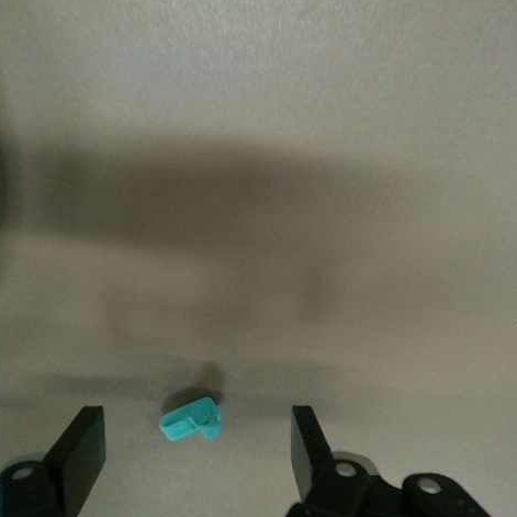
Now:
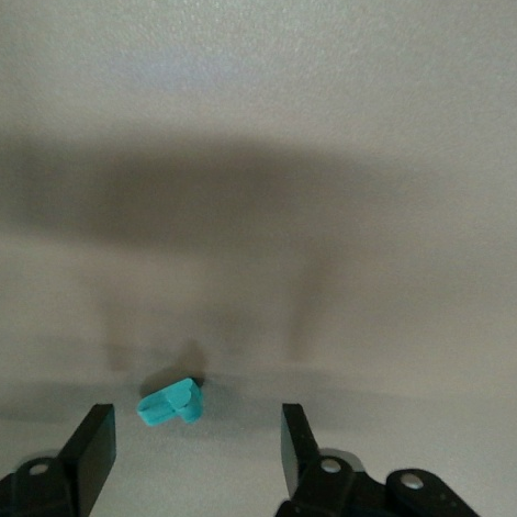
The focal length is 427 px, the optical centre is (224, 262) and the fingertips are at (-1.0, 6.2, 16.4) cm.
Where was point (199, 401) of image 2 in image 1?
[217, 418]
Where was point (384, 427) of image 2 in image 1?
[392, 427]
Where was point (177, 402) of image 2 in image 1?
[197, 419]
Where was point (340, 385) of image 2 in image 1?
[348, 386]
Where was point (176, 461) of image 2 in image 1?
[192, 472]
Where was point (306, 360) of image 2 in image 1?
[314, 361]
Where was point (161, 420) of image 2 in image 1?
[182, 435]
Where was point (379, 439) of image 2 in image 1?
[387, 439]
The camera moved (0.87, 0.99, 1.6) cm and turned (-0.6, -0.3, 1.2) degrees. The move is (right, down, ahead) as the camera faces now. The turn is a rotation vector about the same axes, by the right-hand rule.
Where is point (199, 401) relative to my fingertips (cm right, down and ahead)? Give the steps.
Match in image 1: (217, 418)
Lens distortion: small
Without the rotation = (217, 418) rotated by (0.6, 0.3, -1.2) degrees = (222, 413)
Shift in x = 222 − 199 = 23 px
Pixels from centre = 222 − 224 = -2 px
Depth = (focal length × move right − pixels from centre × move ahead) ÷ shift = (427 × 0.87 − (-2) × 1.6) ÷ 23 = (371.49 − (-3.2)) ÷ 23 = 374.69 ÷ 23 = 16.3 cm
Right of the camera = (x − centre x) × depth ÷ focal length = (199 − 224) × 16.3 ÷ 427 = -1.0 cm
Down from the camera = (y − centre y) × depth ÷ focal length = (401 − 262) × 16.3 ÷ 427 = 5.3 cm
Offset = (right, down, depth) − fingertips = (-1.0, 5.3, 16.3) − (-1.0, 6.2, 16.4) = (0.0, -0.9, -0.1) cm
Between the fingers? yes
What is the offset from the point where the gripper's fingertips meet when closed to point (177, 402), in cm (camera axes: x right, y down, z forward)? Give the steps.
Match in image 1: (197, 419)
Lens distortion: small
Without the rotation = (197, 419) rotated by (0.6, 0.3, -1.2) degrees = (203, 414)
Shift in x = 203 − 177 = 26 px
Pixels from centre = 203 − 224 = -21 px
Depth = (focal length × move right − pixels from centre × move ahead) ÷ shift = (427 × 0.87 − (-21) × 1.6) ÷ 26 = (371.49 − (-33.6)) ÷ 26 = 405.09 ÷ 26 = 15.6 cm
Right of the camera = (x − centre x) × depth ÷ focal length = (177 − 224) × 15.6 ÷ 427 = -1.7 cm
Down from the camera = (y − centre y) × depth ÷ focal length = (402 − 262) × 15.6 ÷ 427 = 5.1 cm
Offset = (right, down, depth) − fingertips = (-1.7, 5.1, 15.6) − (-1.0, 6.2, 16.4) = (-0.7, -1.1, -0.8) cm
Between the fingers? maybe
